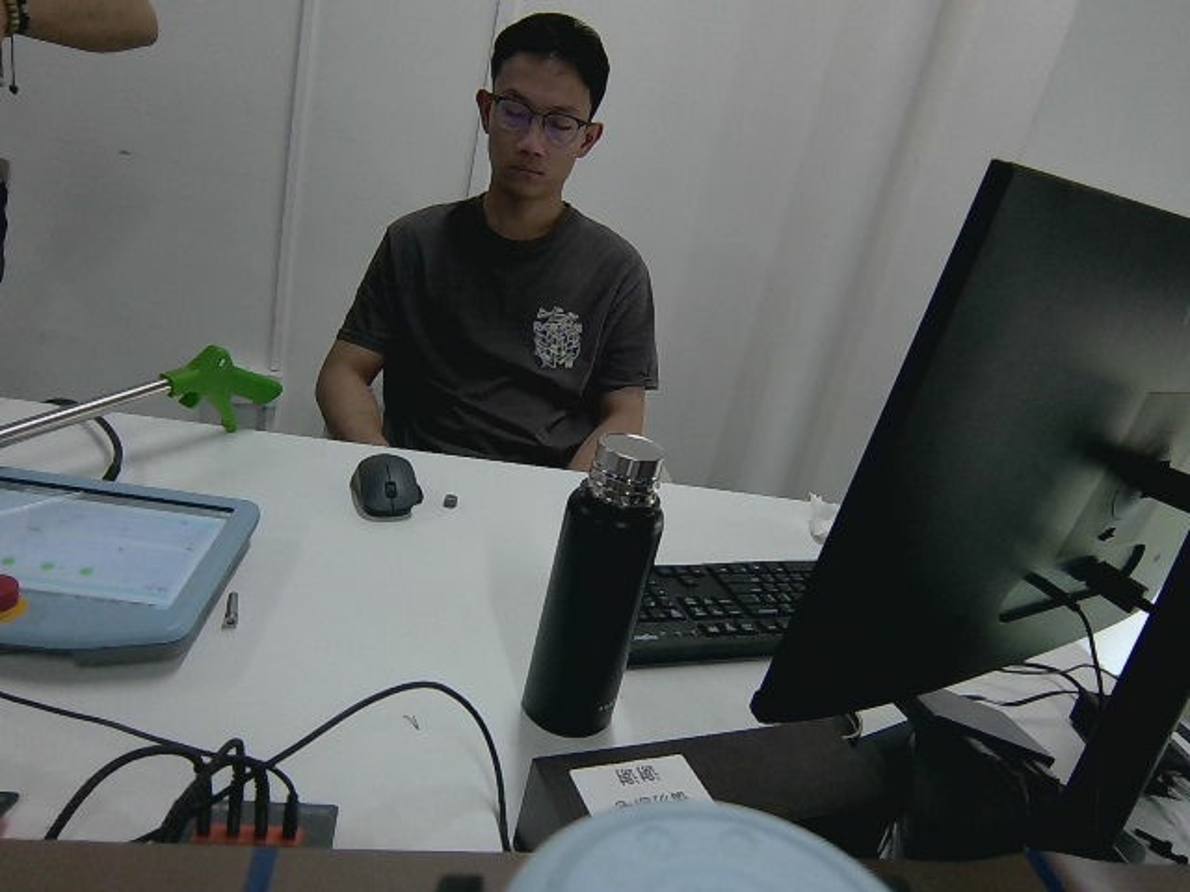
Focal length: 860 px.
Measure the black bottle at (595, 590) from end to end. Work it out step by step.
Real size ~ 23.0 cm
Edges: (560, 732), (635, 435)
Size in the image = sqrt((635 - 560)**2 + (732 - 435)**2) = 306 px
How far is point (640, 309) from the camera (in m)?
1.424
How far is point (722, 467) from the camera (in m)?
2.560
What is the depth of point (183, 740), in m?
0.559
